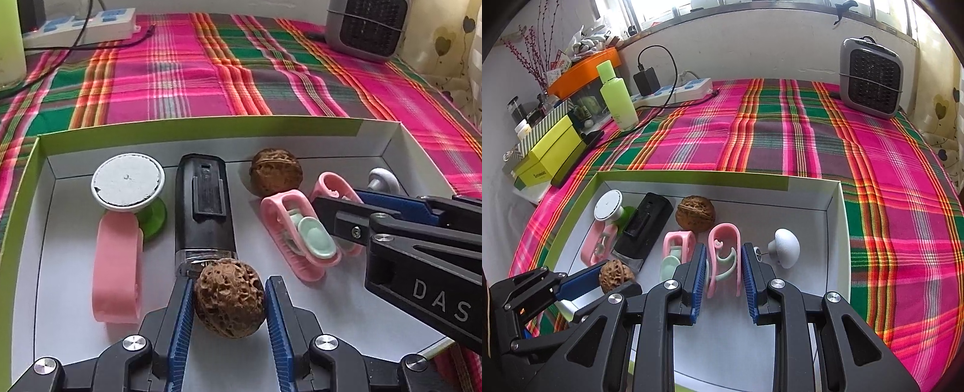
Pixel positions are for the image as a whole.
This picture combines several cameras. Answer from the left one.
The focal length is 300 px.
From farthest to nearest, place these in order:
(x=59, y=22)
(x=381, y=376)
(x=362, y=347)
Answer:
1. (x=59, y=22)
2. (x=362, y=347)
3. (x=381, y=376)

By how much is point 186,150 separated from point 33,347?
134 mm

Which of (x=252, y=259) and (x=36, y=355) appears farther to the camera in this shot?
(x=252, y=259)

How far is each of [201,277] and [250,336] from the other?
0.124 feet

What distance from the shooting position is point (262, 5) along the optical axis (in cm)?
50.8

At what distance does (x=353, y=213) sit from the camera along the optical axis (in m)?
0.135

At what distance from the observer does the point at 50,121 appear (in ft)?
0.653

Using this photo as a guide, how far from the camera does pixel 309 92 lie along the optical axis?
10.90 inches

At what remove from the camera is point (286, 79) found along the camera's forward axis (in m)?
0.279

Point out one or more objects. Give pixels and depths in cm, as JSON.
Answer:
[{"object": "shallow white tray", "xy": [23, 219], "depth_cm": 11.4}, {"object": "rough brown walnut", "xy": [228, 304], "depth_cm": 10.3}, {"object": "pink strap", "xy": [116, 269], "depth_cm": 10.8}]

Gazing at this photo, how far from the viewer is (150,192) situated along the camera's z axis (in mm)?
126

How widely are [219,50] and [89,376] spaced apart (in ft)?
1.111

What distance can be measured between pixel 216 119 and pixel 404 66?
17.19 inches

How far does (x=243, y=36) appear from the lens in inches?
14.54

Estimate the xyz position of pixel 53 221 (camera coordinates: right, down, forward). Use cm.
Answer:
(-10.3, 1.3, 14.2)

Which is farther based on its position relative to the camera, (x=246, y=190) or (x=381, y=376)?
(x=246, y=190)

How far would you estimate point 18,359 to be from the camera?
0.080 metres

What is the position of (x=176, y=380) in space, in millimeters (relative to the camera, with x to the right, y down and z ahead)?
(-17, 50, 70)
